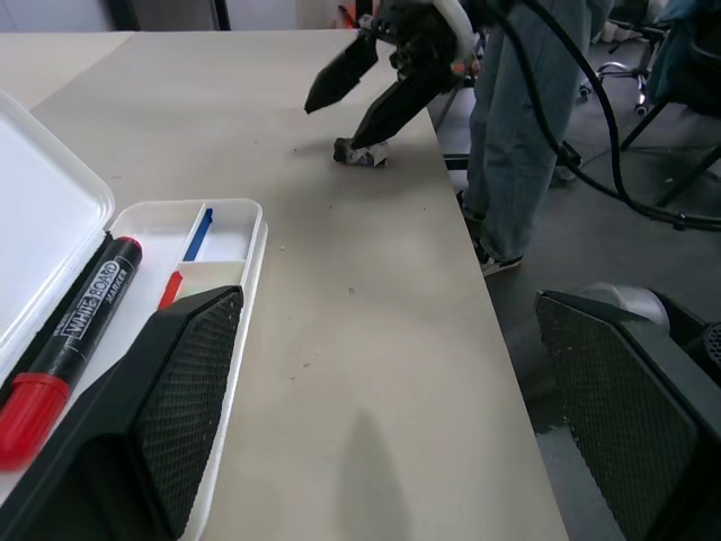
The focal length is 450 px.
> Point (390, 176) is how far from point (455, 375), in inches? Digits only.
6.5
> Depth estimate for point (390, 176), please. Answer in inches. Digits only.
12.2
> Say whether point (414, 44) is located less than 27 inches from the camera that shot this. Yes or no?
Yes
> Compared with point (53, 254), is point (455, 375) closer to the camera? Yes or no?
Yes
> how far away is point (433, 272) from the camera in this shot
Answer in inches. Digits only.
9.4
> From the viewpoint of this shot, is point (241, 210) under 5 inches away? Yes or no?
No
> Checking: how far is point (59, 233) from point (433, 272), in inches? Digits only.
7.7
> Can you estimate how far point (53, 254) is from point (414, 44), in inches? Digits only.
9.7
